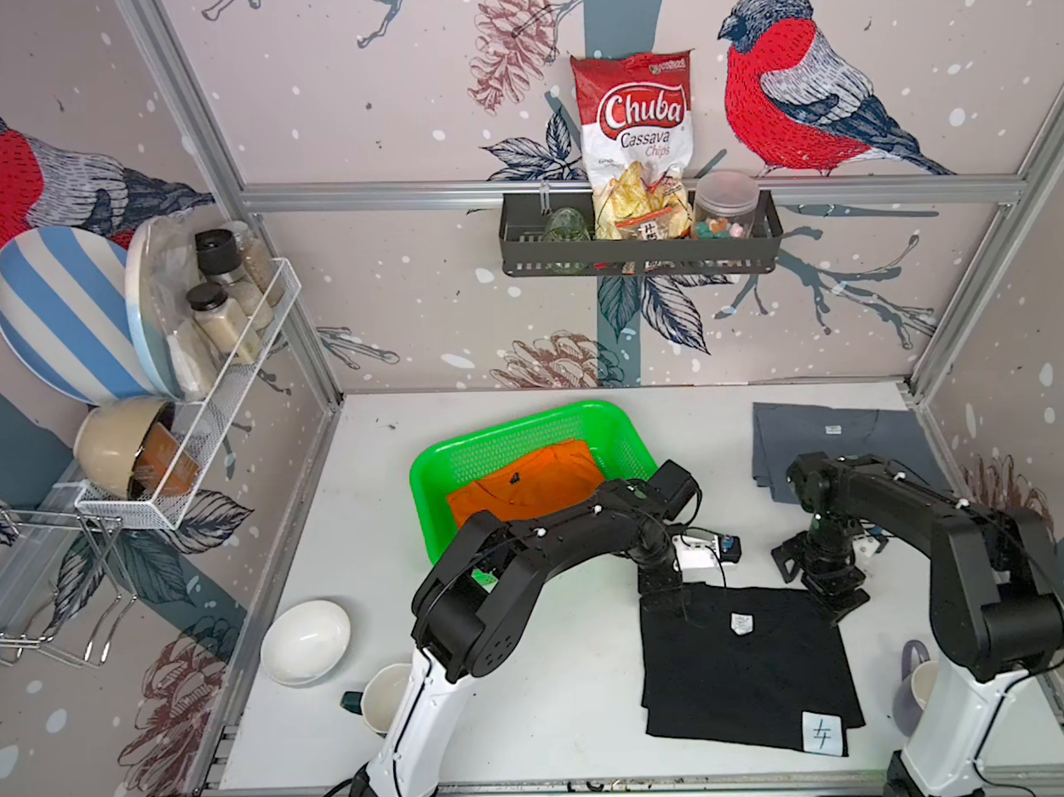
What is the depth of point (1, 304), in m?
0.602
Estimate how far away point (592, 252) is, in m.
0.892
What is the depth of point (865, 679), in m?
0.865
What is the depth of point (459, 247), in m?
1.040
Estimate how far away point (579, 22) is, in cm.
81.1
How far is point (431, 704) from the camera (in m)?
0.582
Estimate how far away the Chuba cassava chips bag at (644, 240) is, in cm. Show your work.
Physical size ≈ 14.6 cm
Opposite edges: (595, 240), (693, 239)
Apparent size = √((693 - 595)² + (240 - 239)²) = 98 px
Focal length ≈ 620 px
Distance from the camera = focal length × physical size / apparent size = 620 × 14.6 / 98 = 92.4 cm
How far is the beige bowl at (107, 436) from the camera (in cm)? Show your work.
Physical size ≈ 6.8 cm
Opposite edges: (76, 424), (138, 448)
Apparent size = √((138 - 76)² + (448 - 424)²) = 66 px
Distance from the camera = focal length × physical size / apparent size = 620 × 6.8 / 66 = 63.9 cm
